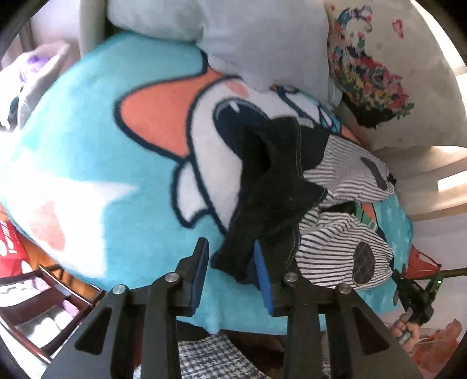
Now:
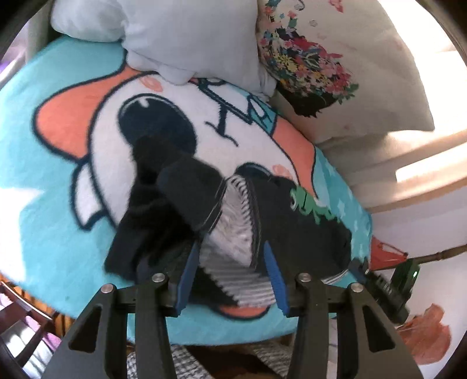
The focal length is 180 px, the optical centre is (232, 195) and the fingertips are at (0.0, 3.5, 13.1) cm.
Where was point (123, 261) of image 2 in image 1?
[237, 256]
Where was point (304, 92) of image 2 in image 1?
[368, 106]
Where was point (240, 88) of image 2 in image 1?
[311, 97]
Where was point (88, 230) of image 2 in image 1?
[190, 228]
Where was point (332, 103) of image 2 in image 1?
[391, 118]
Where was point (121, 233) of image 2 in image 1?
[234, 230]
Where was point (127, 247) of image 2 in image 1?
[242, 243]
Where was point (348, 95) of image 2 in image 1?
[405, 112]
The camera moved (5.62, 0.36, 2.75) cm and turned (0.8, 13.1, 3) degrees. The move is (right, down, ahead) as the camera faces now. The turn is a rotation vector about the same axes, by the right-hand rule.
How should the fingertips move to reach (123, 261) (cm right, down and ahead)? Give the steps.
Match in image 1: (237, 256)
Lens distortion: too large to triangulate
Depth by eye ≈ 11.2 cm
Right of the camera ≈ -8.3 cm
Down from the camera ≈ 5.0 cm
From the fingertips = (right, down, depth) - fingertips = (-8.3, 5.0, 11.2) - (0.0, 3.5, 13.1) = (-8.3, 1.5, -1.9) cm
Between the fingers? no
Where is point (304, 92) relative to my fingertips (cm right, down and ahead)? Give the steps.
Match in image 1: (368, 106)
Lens distortion: too large to triangulate
Depth by eye ≈ 23.4 cm
Right of the camera ≈ 11.5 cm
Down from the camera ≈ -16.3 cm
From the fingertips = (right, down, depth) - fingertips = (11.5, -16.3, 23.4) - (0.0, 3.5, 13.1) = (11.5, -19.8, 10.3) cm
Between the fingers? no
